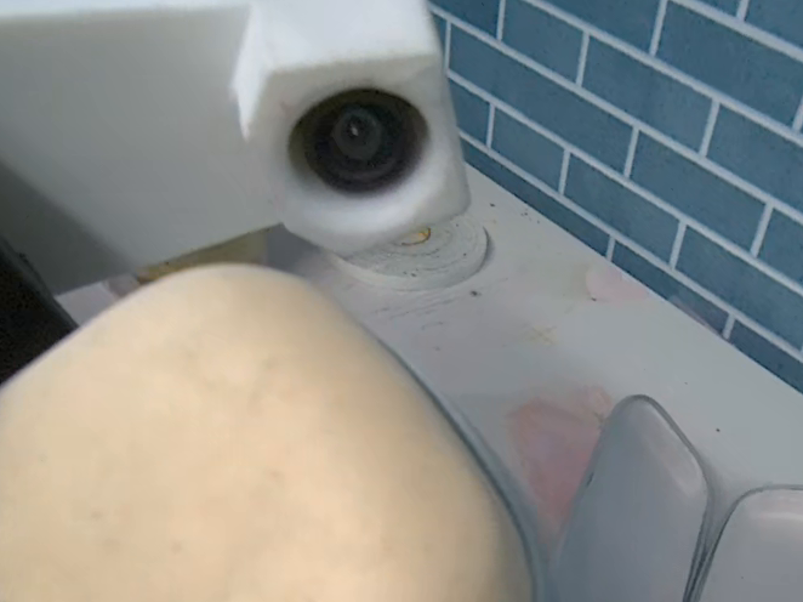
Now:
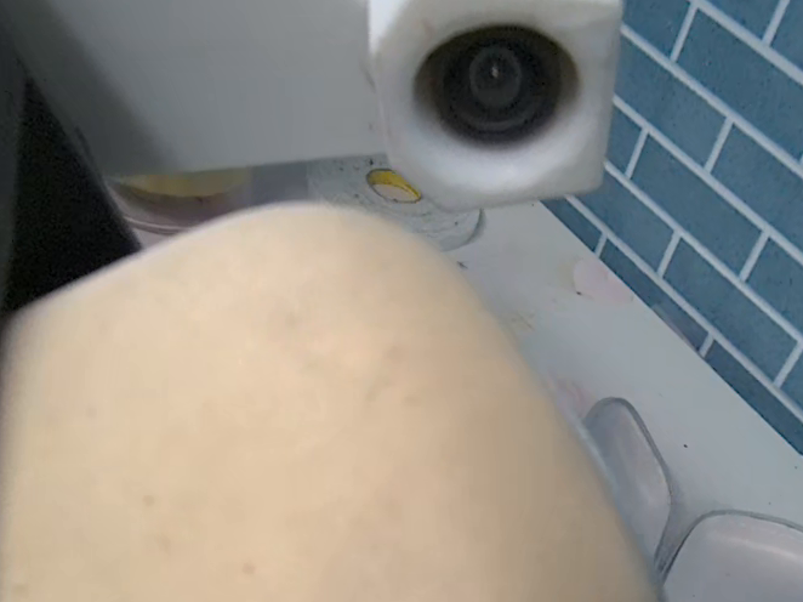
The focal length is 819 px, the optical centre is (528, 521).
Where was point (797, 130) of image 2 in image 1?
[784, 97]
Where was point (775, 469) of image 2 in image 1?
out of view
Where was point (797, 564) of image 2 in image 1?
out of view
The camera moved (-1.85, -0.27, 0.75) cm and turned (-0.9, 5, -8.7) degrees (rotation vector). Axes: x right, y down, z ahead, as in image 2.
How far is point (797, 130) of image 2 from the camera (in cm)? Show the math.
Match in image 1: (784, 97)
Lens distortion: small, but non-square pixels can throw off triangulation
Depth by eye ~ 53.4 cm
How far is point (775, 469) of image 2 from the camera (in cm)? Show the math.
Match in image 1: out of view, so can't triangulate
Depth by eye ~ 56.6 cm
